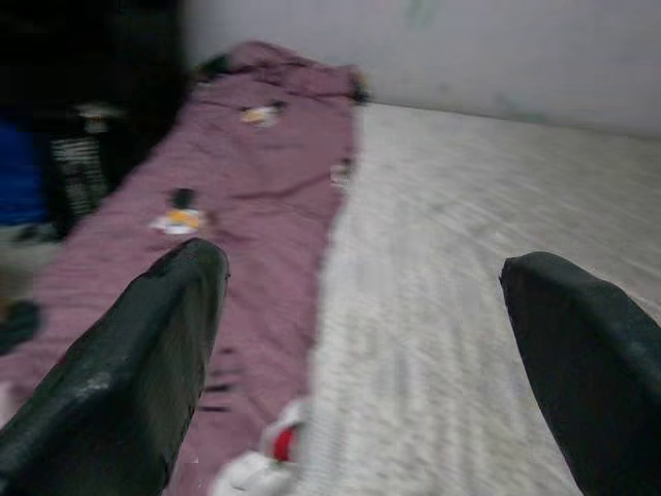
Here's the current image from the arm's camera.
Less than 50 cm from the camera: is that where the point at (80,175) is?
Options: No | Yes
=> No
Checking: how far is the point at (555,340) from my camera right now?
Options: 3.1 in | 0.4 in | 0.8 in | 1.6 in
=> 3.1 in
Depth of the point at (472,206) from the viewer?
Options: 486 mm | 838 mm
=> 838 mm
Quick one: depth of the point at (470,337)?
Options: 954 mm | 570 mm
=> 570 mm
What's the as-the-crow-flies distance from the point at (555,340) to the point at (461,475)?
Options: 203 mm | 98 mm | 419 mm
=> 419 mm
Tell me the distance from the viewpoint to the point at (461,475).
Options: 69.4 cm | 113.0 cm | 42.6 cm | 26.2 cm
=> 42.6 cm
